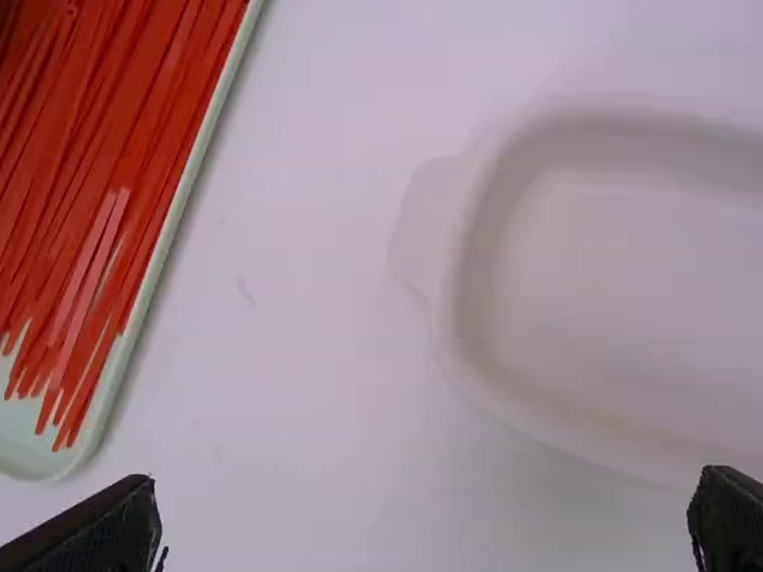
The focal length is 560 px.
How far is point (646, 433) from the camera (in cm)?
23.2
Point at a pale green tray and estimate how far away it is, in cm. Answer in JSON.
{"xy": [6, 445], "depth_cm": 29.2}
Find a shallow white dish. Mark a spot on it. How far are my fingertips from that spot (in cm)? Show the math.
Where the fingertips would meet: at (429, 503), depth ≈ 9.5 cm
Shallow white dish: at (644, 279), depth ≈ 24.7 cm
Forward = object depth - fingertip depth = 24.7 - 9.5 = 15.2 cm
Right of the fingertips ≈ 9.7 cm
Down from the fingertips ≈ -4.4 cm
Total distance = √(forward² + right² + down²) = √(15.2² + 9.7² + (-4.4)²) = 18.6 cm
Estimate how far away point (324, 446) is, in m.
0.262
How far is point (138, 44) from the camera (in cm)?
31.9
